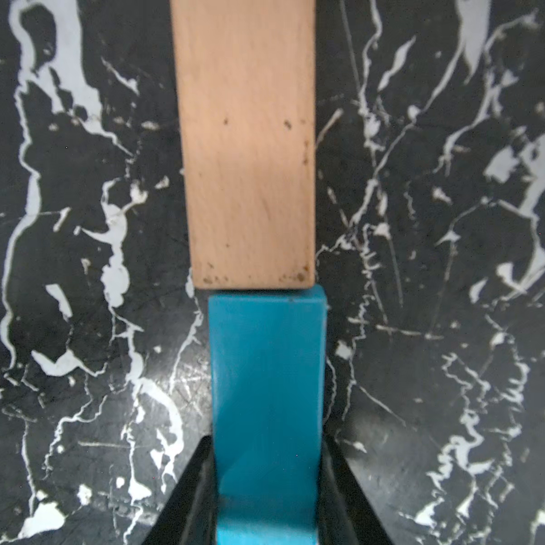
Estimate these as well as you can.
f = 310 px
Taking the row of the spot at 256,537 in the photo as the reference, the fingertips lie above it.
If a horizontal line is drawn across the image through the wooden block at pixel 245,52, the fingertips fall below it.
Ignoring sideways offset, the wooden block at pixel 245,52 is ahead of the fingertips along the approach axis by 1.2 cm.
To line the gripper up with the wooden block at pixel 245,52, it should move 0.6 cm to the left and 9.8 cm up.
